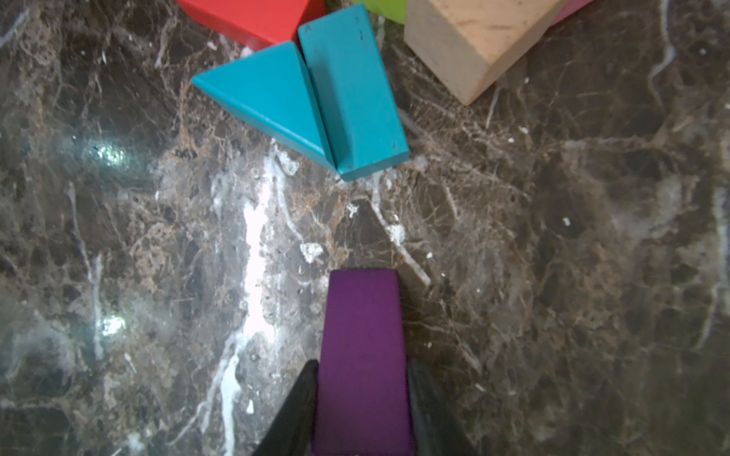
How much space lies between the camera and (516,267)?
0.108 meters

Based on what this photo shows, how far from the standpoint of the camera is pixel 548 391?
105 millimetres

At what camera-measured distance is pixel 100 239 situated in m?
0.127

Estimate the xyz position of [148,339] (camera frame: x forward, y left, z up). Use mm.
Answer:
(122, 104, -51)

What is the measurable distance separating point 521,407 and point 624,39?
0.150m

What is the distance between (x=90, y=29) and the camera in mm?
132

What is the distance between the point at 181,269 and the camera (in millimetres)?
122

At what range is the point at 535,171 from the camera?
4.27 inches

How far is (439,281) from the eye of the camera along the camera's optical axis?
0.111 metres

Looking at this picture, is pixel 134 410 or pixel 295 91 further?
pixel 134 410

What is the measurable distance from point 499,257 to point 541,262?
17mm

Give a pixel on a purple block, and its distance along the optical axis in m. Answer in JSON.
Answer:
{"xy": [362, 316], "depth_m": 0.092}

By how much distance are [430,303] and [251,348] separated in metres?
0.084

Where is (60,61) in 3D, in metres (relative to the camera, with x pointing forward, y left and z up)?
(0.133, 0.158, 0.080)

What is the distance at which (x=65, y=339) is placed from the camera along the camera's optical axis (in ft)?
0.415

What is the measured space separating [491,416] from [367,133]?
0.394ft
